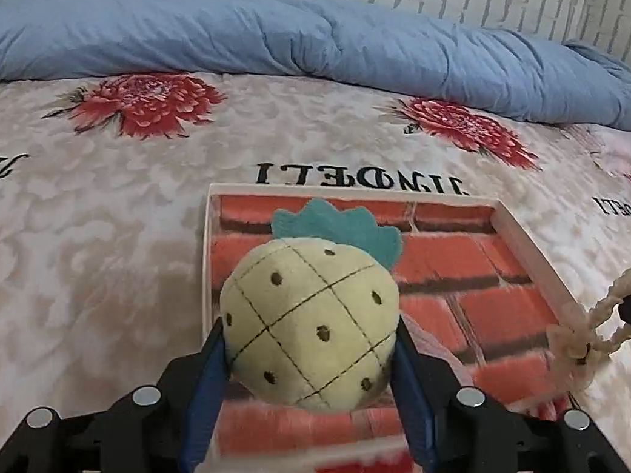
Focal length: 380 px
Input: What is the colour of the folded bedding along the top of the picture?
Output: The folded bedding is light blue.
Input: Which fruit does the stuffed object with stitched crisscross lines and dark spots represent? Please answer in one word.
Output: Pineapple
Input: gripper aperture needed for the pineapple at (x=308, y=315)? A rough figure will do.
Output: 53 mm.
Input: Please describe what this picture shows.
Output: A robotic gripper holds a plush pineapple above a shallow, brick-patterned box resting on a floral bedspread, with blue bedding in the background.
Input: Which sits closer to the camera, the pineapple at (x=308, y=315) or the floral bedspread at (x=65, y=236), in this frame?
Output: The pineapple.
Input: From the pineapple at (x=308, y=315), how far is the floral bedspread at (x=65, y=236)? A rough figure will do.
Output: 293 mm.
